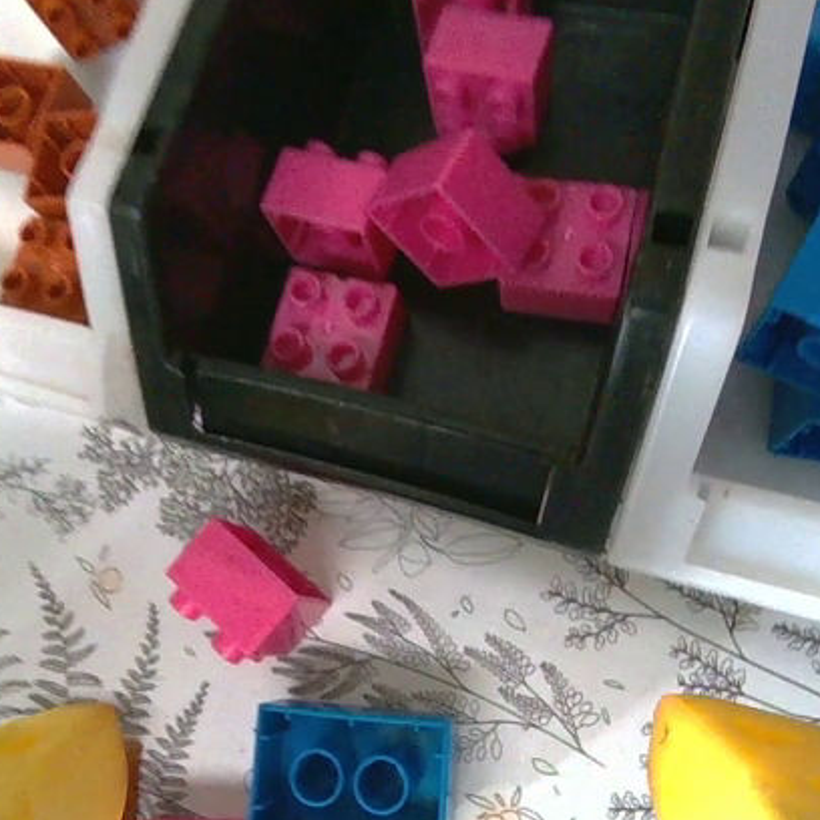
Prompt: Does the blue brick at pixel x=354, y=780 fall inside a 4.8 cm radius around the gripper's fingertips? Answer in JSON.
Response: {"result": false}

Prompt: Judging by the image, which way, down or up, should the pink brick at pixel x=246, y=589 go to reach the blue brick at pixel x=354, y=780? Answer in JSON.
Response: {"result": "down"}

Prompt: What lateral direction in this image must the pink brick at pixel x=246, y=589 travel to become aligned with the gripper? Answer in JSON.
Response: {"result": "right"}

